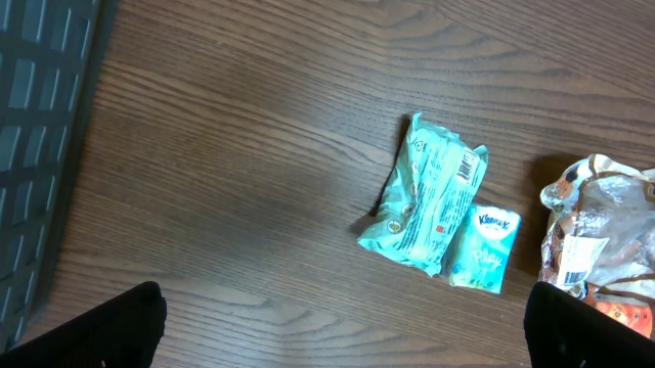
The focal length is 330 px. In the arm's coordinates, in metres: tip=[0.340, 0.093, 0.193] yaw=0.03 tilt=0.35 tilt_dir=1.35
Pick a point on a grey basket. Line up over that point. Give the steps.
Grey basket: pixel (51, 50)
Spot straight below the gripper: (307, 196)
Offset right in the picture ≈ -0.150 m
Offset up in the picture ≈ 0.099 m
Picture right, in the arm's axes = (cos(yaw), sin(yaw)) = (cos(0.03), sin(0.03)) = (1.000, 0.030)
Picture up, in the arm's axes = (-sin(yaw), cos(yaw)) = (-0.030, 1.000)
Move = offset right × picture right + offset up × picture up = -0.150 × (1.000, 0.030) + 0.099 × (-0.030, 1.000) = (-0.153, 0.095) m
Goal = tip + move = (0.340, 0.093) + (-0.153, 0.095) = (0.187, 0.188) m
Distance to move = √((-0.153)² + 0.095²) = 0.180 m
Lined up already (within 0.02 m)? 0.180 ≥ 0.02, so no
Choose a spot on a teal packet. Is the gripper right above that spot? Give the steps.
Teal packet: pixel (435, 178)
Spot straight below the gripper: (307, 196)
Offset right in the picture ≈ 0.104 m
Offset up in the picture ≈ 0.018 m
Picture right, in the arm's axes = (cos(yaw), sin(yaw)) = (cos(0.03), sin(0.03)) = (1.000, 0.030)
Picture up, in the arm's axes = (-sin(yaw), cos(yaw)) = (-0.030, 1.000)
Move = offset right × picture right + offset up × picture up = 0.104 × (1.000, 0.030) + 0.018 × (-0.030, 1.000) = (0.103, 0.021) m
Goal = tip + move = (0.340, 0.093) + (0.103, 0.021) = (0.443, 0.114) m
Distance to move = √(0.103² + 0.021²) = 0.105 m
Lined up (within 0.02 m)? 0.105 ≥ 0.02, so no
